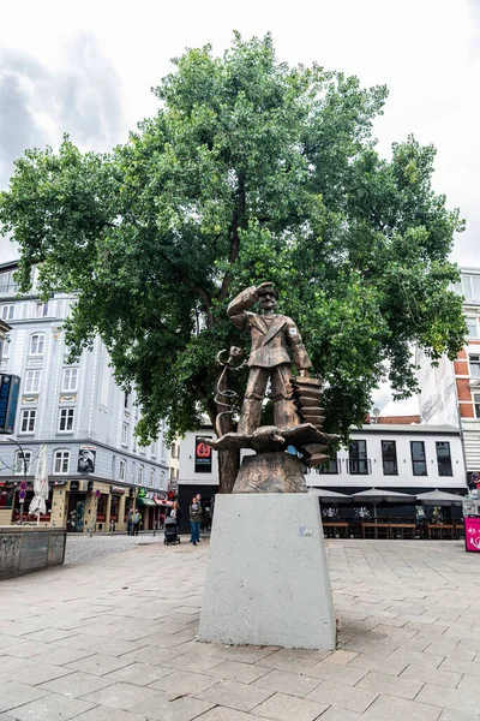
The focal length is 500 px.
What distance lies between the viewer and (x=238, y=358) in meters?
6.36

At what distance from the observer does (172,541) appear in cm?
1841

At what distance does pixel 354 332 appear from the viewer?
12.4m

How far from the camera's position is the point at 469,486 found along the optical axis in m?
30.2

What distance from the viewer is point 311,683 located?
3795 mm

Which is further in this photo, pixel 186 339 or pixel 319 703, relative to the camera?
pixel 186 339

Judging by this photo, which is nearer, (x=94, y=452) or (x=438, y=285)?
(x=438, y=285)

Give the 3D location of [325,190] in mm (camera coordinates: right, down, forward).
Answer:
(2740, -5422, 15875)

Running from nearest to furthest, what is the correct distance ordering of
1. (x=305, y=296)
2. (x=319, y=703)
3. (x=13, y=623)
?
(x=319, y=703)
(x=13, y=623)
(x=305, y=296)

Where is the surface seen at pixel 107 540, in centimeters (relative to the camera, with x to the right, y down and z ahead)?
(-598, 809, 2242)

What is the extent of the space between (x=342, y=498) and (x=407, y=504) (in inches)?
164

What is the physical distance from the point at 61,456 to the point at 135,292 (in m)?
25.5

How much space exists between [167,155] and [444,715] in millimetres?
12754

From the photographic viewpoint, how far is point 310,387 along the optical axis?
575cm

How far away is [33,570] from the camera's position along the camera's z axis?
35.2ft

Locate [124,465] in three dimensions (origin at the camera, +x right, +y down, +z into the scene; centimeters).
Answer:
(-964, 874, 4138)

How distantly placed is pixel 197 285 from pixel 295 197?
412cm

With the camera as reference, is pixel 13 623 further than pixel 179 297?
No

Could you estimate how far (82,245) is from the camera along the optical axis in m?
15.2

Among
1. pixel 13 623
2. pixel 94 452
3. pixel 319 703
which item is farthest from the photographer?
pixel 94 452

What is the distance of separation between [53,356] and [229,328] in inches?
1096

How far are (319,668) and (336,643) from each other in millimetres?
805

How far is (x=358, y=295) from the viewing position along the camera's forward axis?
518 inches
